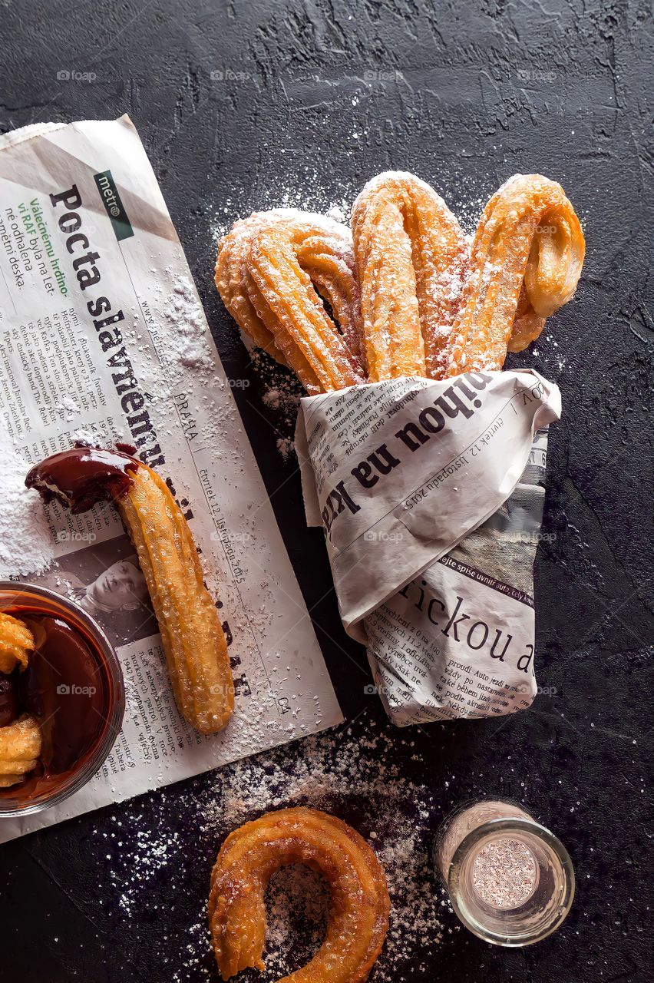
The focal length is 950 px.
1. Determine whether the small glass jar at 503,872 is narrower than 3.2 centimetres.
nope
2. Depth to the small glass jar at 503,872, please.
37.7 centimetres
